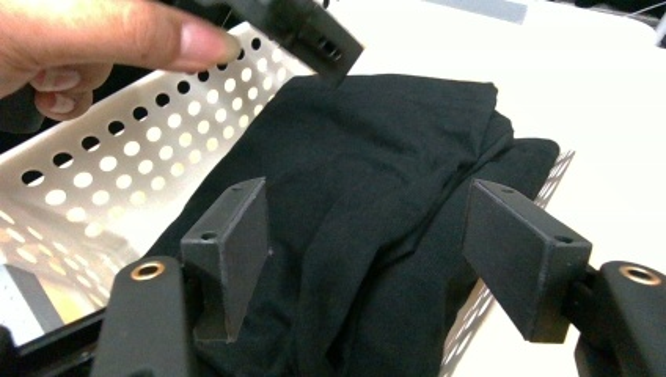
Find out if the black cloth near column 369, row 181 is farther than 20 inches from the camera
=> No.
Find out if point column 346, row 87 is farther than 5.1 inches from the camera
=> Yes.
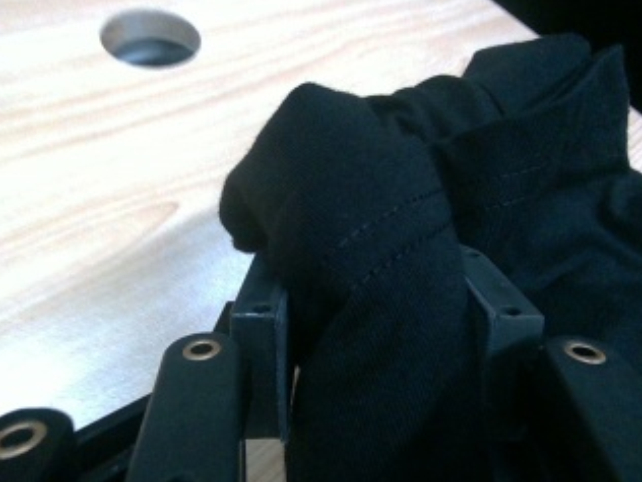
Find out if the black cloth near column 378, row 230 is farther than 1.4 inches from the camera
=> Yes.
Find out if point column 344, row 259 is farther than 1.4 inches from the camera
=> Yes.
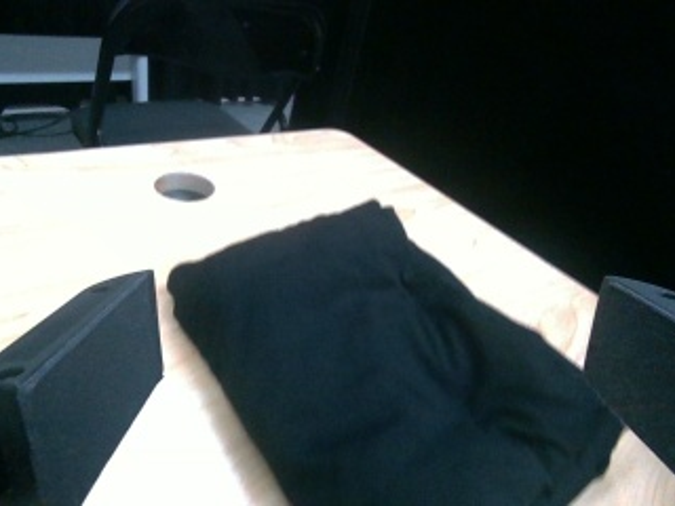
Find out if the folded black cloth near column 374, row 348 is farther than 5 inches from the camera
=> Yes.
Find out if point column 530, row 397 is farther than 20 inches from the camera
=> No.
